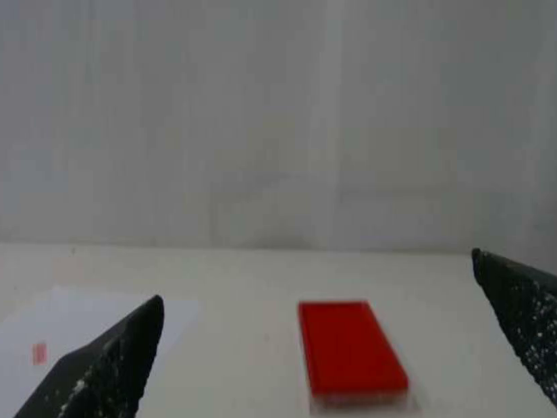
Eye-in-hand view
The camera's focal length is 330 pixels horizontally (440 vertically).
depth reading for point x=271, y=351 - 36.2 centimetres
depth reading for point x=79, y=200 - 60.7 centimetres
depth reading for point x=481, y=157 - 53.4 centimetres
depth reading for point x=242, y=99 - 55.1 centimetres
